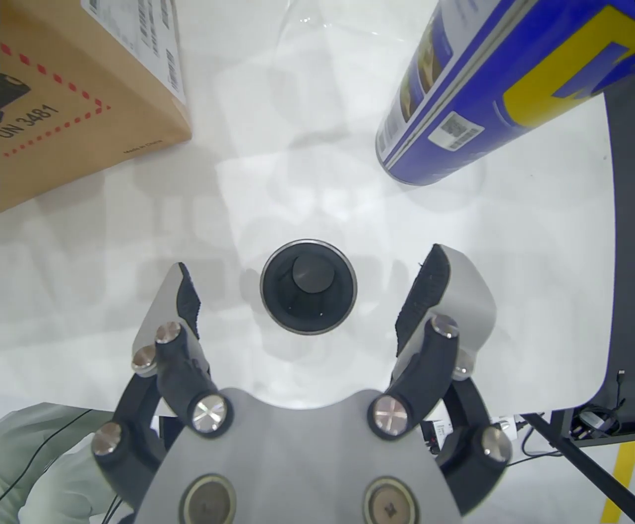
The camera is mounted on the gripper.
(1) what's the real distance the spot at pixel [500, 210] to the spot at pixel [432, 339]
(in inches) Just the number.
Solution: 6.5
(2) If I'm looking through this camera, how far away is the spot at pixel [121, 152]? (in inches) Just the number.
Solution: 7.3
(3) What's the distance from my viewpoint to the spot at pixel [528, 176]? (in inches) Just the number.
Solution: 6.9
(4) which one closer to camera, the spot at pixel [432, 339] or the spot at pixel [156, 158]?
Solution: spot at pixel [432, 339]
